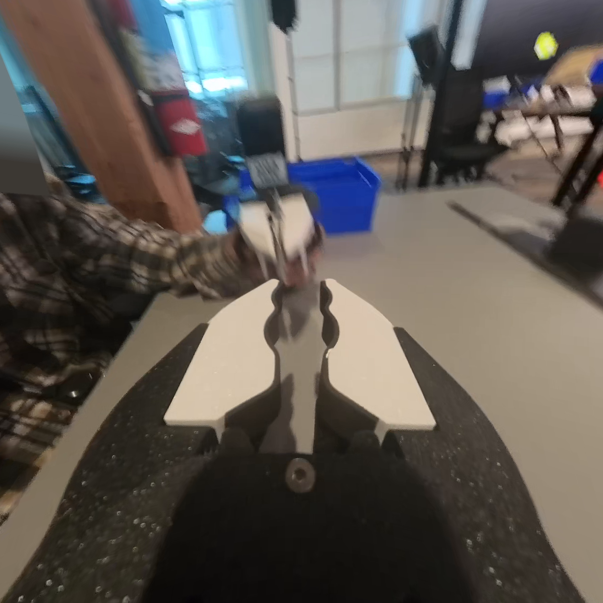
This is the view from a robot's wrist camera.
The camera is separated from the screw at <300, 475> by 5 centimetres.
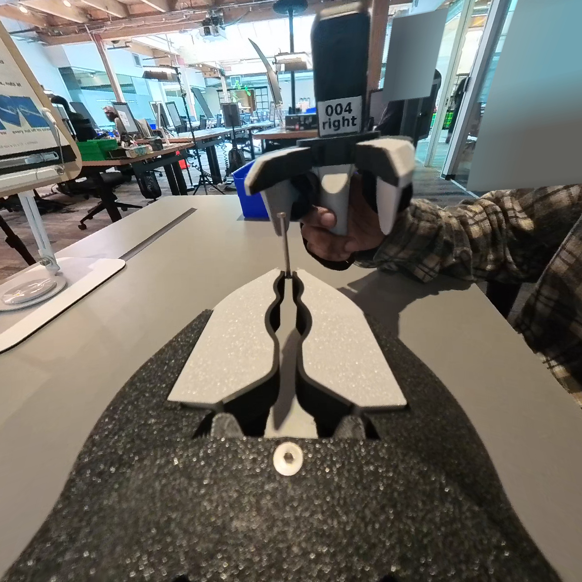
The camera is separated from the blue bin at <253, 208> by 60 centimetres.
